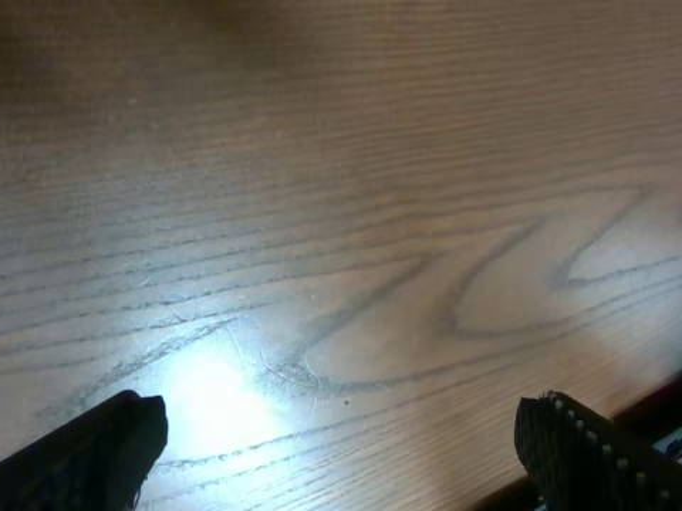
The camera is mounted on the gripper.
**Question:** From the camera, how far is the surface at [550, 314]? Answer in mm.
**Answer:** 312 millimeters

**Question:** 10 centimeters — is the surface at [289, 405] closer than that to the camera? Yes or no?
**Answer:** no

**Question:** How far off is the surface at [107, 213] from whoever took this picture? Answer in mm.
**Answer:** 178 millimeters

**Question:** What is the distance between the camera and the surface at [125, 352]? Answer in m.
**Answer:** 0.194 meters

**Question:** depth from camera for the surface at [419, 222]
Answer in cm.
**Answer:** 24.5 centimeters

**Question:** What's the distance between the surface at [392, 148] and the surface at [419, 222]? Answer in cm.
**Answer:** 4.3 centimeters

